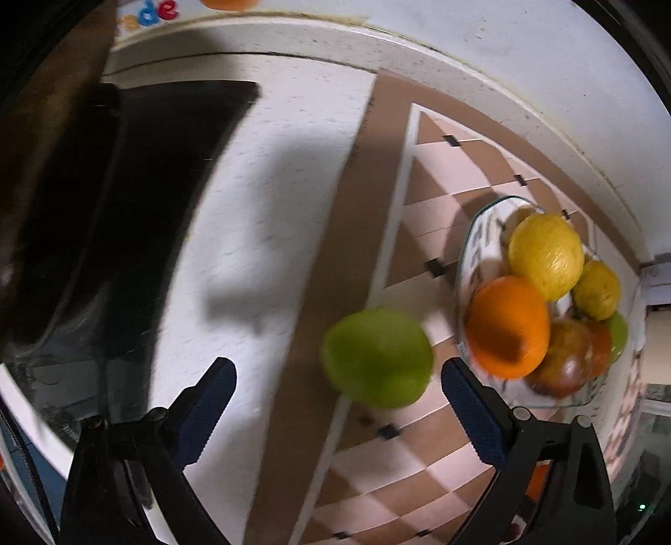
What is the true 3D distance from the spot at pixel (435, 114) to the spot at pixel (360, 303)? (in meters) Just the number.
0.188
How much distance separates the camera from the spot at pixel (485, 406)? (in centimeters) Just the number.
6.9
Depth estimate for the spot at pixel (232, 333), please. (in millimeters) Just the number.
154
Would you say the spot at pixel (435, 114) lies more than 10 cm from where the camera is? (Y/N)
Y
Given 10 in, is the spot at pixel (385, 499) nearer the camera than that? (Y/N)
Y
